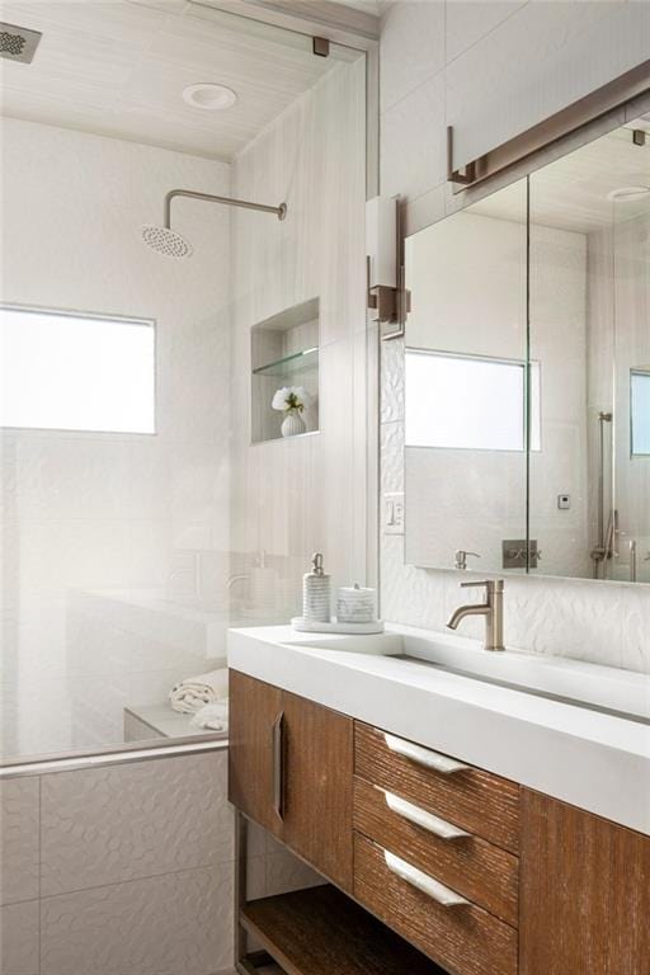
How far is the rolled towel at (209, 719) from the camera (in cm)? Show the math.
Edges: (191, 717), (228, 717)
True span: about 9.6 cm
Span in the image = 228 - 191 = 37 px
Focal length: about 850 px
Depth = focal length * true span / span in the image = 850 * 9.6 / 37 = 220.5 cm
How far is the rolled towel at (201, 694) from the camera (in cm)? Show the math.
Edges: (169, 703), (227, 682)
True span: about 15.9 cm
Span in the image = sqrt((227 - 169)^2 + (703 - 682)^2) = 62 px
Depth = focal length * true span / span in the image = 850 * 15.9 / 62 = 218.0 cm
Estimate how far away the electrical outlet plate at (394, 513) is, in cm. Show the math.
Edges: (393, 492), (393, 535)
True span: about 11.7 cm
Span in the image = 535 - 492 = 43 px
Depth = focal length * true span / span in the image = 850 * 11.7 / 43 = 231.3 cm
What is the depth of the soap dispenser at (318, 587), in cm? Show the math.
Edges: (317, 553), (317, 623)
True span: about 17.9 cm
Span in the image = 623 - 553 = 70 px
Depth = focal length * true span / span in the image = 850 * 17.9 / 70 = 217.4 cm
